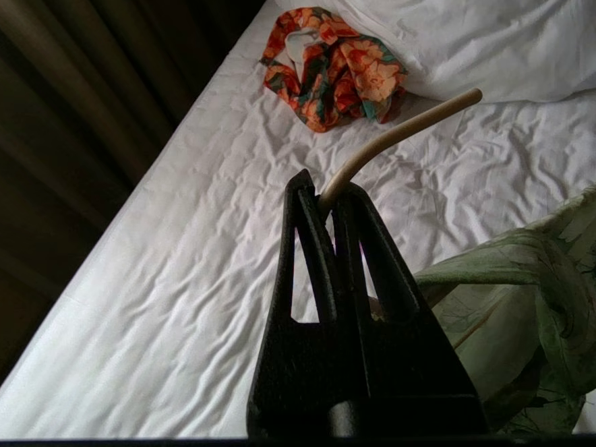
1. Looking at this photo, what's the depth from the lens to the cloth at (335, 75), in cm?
The depth is 91.9 cm.
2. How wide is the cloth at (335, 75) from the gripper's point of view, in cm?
Close to 22.9 cm.
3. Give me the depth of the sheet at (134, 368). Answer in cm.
The camera is 75.1 cm from the sheet at (134, 368).
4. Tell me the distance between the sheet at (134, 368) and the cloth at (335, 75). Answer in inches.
About 27.1 in, straight-line.
